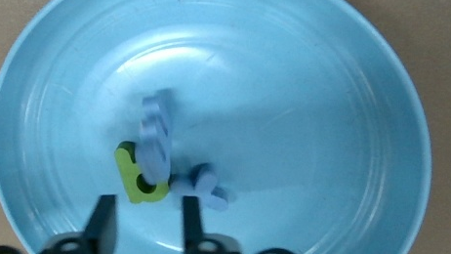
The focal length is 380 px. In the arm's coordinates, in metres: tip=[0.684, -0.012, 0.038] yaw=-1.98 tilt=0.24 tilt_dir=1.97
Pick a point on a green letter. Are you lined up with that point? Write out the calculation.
Green letter: at (139, 180)
Going straight down, the gripper lands at: (160, 195)
Error right in the picture ≈ -0.012 m
Error up in the picture ≈ 0.007 m
Picture right, in the arm's axes = (cos(yaw), sin(yaw)) = (cos(-1.98), sin(-1.98)) = (-0.398, -0.917)
Picture up, in the arm's axes = (-sin(yaw), cos(yaw)) = (0.917, -0.398)
Move = error right · picture right + error up · picture up = -0.012 · (-0.398, -0.917) + 0.007 · (0.917, -0.398) = (0.011, 0.008) m
Goal = tip + move = (0.684, -0.012) + (0.011, 0.008) = (0.695, -0.004) m
Distance to move = √(0.011² + 0.008²) = 0.014 m
Lined up (within 0.02 m)? 0.014 < 0.02, so yes
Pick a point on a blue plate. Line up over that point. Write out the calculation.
Blue plate: at (295, 45)
Going straight down, the gripper lands at: (160, 195)
Error right in the picture ≈ 0.062 m
Error up in the picture ≈ 0.077 m
Picture right, in the arm's axes = (cos(yaw), sin(yaw)) = (cos(-1.98), sin(-1.98)) = (-0.398, -0.917)
Picture up, in the arm's axes = (-sin(yaw), cos(yaw)) = (0.917, -0.398)
Move = error right · picture right + error up · picture up = 0.062 · (-0.398, -0.917) + 0.077 · (0.917, -0.398) = (0.046, -0.087) m
Goal = tip + move = (0.684, -0.012) + (0.046, -0.087) = (0.730, -0.099) m
Distance to move = √(0.046² + (-0.087)²) = 0.098 m
Lined up already (within 0.02 m)? 0.098 ≥ 0.02, so no
